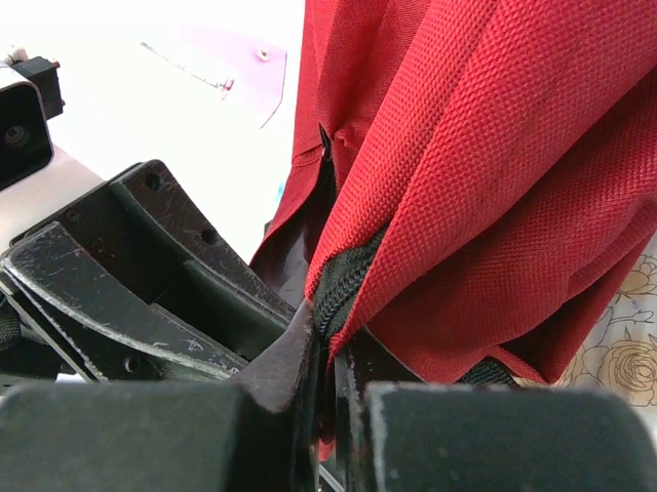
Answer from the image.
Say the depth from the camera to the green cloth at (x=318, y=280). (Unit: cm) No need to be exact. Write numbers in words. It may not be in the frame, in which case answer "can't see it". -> can't see it
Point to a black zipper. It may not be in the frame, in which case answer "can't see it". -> (x=343, y=281)
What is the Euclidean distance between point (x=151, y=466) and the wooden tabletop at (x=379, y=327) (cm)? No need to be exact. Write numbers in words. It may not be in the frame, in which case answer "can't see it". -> can't see it
